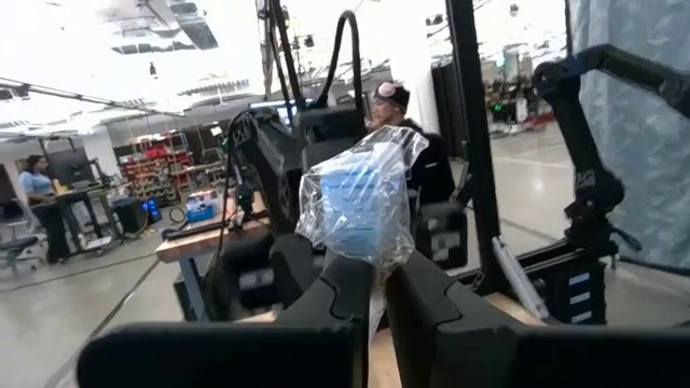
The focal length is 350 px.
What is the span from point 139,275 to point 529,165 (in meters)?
4.964

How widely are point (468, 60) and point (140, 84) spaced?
5202 mm

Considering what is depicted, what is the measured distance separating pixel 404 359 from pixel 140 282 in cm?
413.8

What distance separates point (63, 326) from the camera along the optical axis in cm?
289.2

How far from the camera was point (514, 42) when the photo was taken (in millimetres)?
5007

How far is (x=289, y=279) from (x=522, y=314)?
0.504 meters

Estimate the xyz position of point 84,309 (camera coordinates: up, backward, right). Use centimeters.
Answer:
(-101.6, -310.9, -236.4)

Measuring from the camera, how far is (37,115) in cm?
432.4

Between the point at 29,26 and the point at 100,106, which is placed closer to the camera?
the point at 29,26

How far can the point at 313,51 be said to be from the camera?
15.170 feet

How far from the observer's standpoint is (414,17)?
446.8 cm

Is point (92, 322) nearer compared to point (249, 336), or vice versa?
point (249, 336)

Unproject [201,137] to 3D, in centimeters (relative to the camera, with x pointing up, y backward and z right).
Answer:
(84.0, -492.0, -206.8)

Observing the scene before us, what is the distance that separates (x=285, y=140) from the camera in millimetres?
495

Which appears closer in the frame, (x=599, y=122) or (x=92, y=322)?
(x=599, y=122)

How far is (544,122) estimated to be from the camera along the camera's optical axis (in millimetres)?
5496

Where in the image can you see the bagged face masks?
(361, 199)

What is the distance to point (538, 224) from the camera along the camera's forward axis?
2.900 meters
